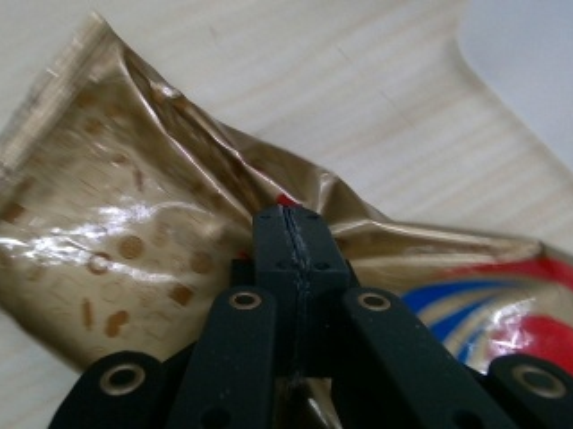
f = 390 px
Of the spot at pixel 403,324 and the spot at pixel 502,72, the one sitting further away is the spot at pixel 502,72.
In camera coordinates, the spot at pixel 498,33 has a depth of 15.4 cm.
The spot at pixel 346,211 lies at roughly 10.2 cm from the camera.
The estimated distance from the spot at pixel 403,324 to the spot at pixel 502,72 is 12.0 cm.
Relative to the camera, the spot at pixel 475,245 sits at a depth of 10.3 cm.
